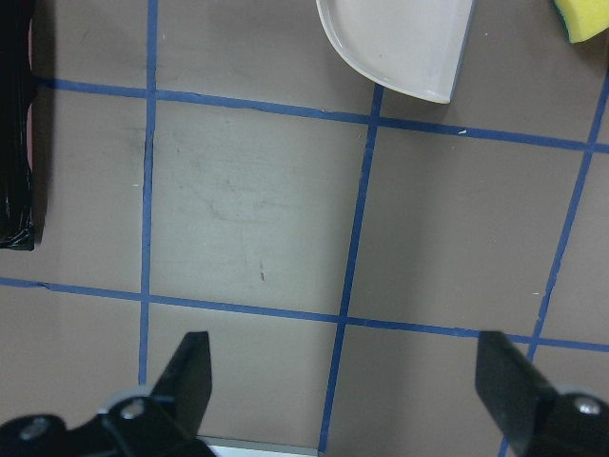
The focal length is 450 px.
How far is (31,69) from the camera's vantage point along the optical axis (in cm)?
46.2

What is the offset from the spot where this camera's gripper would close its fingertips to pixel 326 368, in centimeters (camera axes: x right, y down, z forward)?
(0.7, 13.9, 39.7)

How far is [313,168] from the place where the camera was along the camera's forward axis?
0.492 metres

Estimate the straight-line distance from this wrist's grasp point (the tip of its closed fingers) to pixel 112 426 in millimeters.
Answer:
86

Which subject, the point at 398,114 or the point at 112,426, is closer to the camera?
the point at 112,426

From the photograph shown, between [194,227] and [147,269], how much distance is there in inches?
3.12

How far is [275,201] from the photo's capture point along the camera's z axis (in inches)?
19.75

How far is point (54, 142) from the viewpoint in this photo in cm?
48.5

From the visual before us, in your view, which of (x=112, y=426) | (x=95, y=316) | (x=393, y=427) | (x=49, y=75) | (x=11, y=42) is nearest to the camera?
(x=112, y=426)

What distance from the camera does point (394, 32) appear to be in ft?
1.484

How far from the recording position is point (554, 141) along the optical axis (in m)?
0.484

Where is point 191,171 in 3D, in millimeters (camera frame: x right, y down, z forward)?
(-134, -61, 493)

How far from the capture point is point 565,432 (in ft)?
0.270

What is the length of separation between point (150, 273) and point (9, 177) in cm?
17.5

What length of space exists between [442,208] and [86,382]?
0.488 metres

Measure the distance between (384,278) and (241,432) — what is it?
0.918ft

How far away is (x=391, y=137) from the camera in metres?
0.483

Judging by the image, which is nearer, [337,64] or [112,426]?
[112,426]

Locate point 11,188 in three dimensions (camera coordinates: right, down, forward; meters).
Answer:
(-0.309, -0.039, 0.457)

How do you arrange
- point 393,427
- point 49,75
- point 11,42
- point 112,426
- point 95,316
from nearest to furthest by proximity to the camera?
1. point 112,426
2. point 11,42
3. point 49,75
4. point 95,316
5. point 393,427

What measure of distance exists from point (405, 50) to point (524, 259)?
0.274 metres

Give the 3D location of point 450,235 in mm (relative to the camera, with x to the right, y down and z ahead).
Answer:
(159, 10, 512)

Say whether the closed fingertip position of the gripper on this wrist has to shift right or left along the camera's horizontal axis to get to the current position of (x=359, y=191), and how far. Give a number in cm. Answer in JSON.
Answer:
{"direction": "right", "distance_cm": 4.1}

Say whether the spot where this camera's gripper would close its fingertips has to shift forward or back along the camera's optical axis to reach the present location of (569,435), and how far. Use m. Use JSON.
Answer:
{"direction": "back", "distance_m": 0.078}

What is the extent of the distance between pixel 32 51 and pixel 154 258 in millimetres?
251

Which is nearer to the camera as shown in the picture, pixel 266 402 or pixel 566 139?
pixel 566 139

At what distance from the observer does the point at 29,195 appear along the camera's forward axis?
48.1cm
